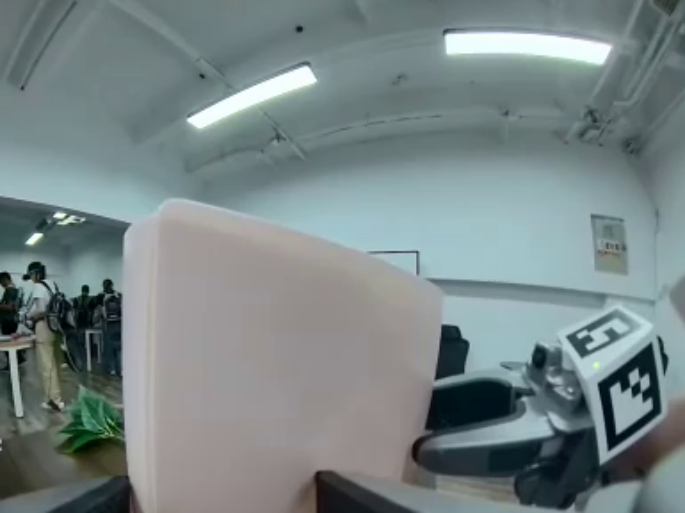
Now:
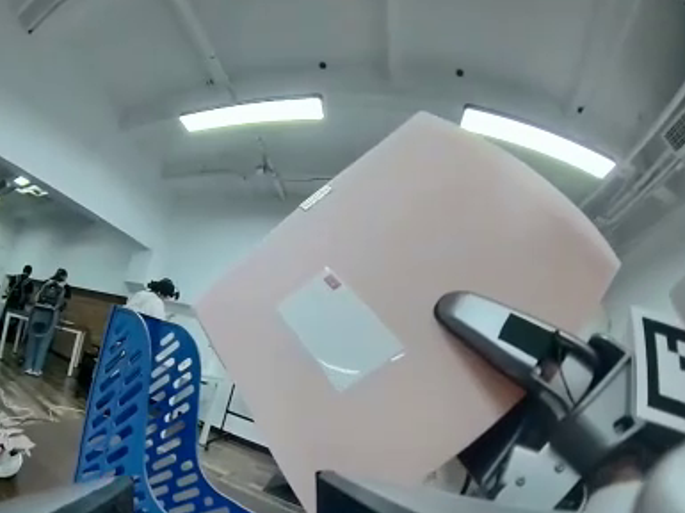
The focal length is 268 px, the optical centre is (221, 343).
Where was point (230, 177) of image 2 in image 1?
[248, 154]
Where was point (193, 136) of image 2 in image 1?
[203, 130]
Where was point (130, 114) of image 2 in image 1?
[139, 126]
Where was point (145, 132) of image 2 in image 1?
[158, 139]
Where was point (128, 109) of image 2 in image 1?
[136, 122]
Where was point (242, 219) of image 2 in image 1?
[271, 190]
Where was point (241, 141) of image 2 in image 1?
[247, 119]
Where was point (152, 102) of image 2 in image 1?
[155, 110]
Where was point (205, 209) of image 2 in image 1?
[233, 190]
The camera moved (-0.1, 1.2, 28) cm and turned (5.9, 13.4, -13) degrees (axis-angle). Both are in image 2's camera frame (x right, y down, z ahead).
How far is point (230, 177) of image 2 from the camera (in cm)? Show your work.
In image 1: (248, 154)
Lens distortion: too large to triangulate
Depth: about 291.0 cm
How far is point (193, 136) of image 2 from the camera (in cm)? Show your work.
In image 1: (203, 130)
Lens distortion: too large to triangulate
Depth: about 255.6 cm
